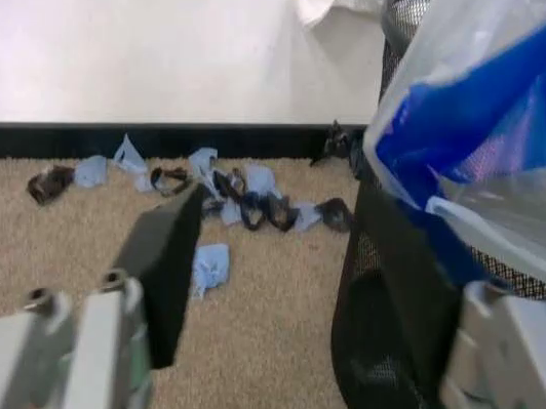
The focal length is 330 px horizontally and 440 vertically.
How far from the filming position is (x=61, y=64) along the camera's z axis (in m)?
0.447

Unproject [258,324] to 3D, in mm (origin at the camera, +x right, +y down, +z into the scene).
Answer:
(-18, 104, 378)

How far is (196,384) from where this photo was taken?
1.084 ft

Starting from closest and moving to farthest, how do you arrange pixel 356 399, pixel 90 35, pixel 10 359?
pixel 10 359, pixel 356 399, pixel 90 35

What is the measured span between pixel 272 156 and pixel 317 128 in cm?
8.3

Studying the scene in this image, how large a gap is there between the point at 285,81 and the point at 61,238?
1.171 feet

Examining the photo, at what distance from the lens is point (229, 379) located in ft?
1.106

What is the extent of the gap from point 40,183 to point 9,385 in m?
0.493

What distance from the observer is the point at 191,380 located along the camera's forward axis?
33.2cm

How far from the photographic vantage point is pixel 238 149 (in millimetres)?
542

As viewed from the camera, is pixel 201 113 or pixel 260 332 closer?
pixel 260 332

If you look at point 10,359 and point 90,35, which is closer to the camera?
point 10,359

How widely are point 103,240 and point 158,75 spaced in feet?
0.639

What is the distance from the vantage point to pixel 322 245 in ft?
1.530

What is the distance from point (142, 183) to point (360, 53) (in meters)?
0.363

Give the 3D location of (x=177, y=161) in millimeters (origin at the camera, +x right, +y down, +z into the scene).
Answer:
(-155, -52, 521)

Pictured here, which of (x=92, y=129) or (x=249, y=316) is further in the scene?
(x=92, y=129)

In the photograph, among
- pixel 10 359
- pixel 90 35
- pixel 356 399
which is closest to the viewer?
pixel 10 359

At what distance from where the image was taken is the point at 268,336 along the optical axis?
0.371m

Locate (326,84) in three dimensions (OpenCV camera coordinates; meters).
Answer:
(0.083, -0.142, 0.524)

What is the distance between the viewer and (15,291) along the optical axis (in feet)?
1.178

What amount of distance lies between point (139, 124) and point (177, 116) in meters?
0.059

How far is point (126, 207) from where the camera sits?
453 millimetres
